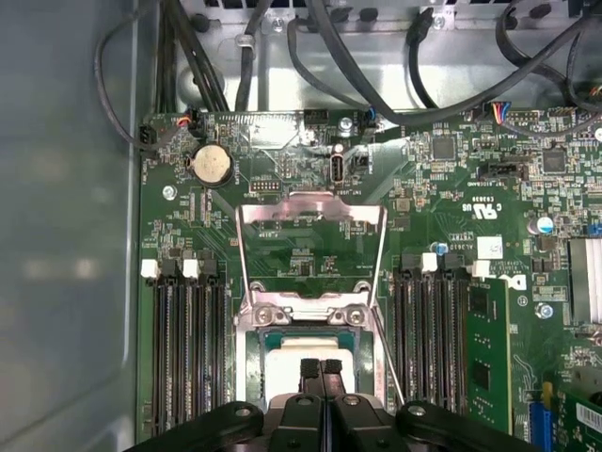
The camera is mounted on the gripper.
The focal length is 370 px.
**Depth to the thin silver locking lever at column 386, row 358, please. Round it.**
Looks like 19 centimeters.

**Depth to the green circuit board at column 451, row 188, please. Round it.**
Looks like 20 centimeters.

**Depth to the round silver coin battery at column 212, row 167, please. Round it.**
Looks like 19 centimeters.

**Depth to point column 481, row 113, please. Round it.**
Looks like 19 centimeters.

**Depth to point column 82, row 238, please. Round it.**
Looks like 15 centimeters.

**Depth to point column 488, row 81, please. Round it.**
Looks like 21 centimeters.

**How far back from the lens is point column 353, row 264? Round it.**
Close to 19 centimeters.

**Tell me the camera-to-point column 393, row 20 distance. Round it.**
Estimated at 21 centimeters.

